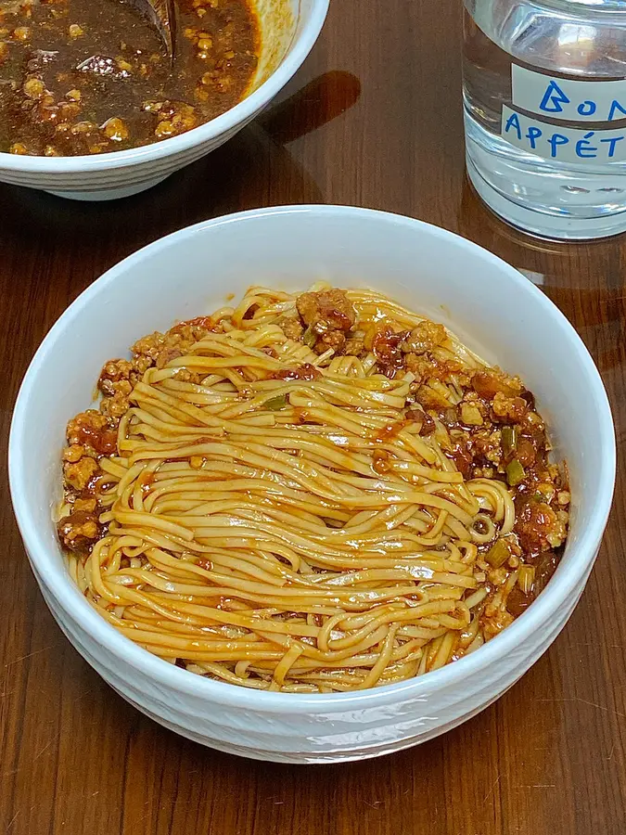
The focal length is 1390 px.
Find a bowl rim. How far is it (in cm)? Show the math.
Location: (310, 700)
Edge pixels: (13, 506), (611, 492)
Size in the image = sqrt((611 - 13)^2 + (506 - 492)^2) = 598 px
Actual size ≈ 16.4 cm
Distance from the camera = focal length * actual size / size in the image = 1390 * 16.4 / 598 = 38.1 cm
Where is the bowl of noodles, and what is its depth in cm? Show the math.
Location: (311, 480)
Edge pixels: (14, 484), (612, 475)
Size in the image = sqrt((612 - 14)^2 + (484 - 475)^2) = 598 px
Actual size ≈ 18.6 cm
Distance from the camera = focal length * actual size / size in the image = 1390 * 18.6 / 598 = 43.2 cm
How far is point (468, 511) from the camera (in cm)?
43.1
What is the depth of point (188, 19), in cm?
57.2
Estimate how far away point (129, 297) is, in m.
0.458
